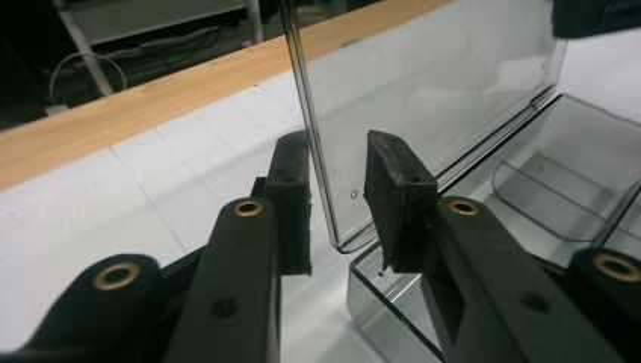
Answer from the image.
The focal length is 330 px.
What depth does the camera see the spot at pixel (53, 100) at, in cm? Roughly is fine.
128 centimetres
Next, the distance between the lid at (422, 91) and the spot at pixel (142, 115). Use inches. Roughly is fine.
10 inches
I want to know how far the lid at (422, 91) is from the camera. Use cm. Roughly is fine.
12 centimetres
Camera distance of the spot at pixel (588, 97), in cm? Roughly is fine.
28 centimetres
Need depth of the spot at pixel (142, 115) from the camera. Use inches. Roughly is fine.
11 inches
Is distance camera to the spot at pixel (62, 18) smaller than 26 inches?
No
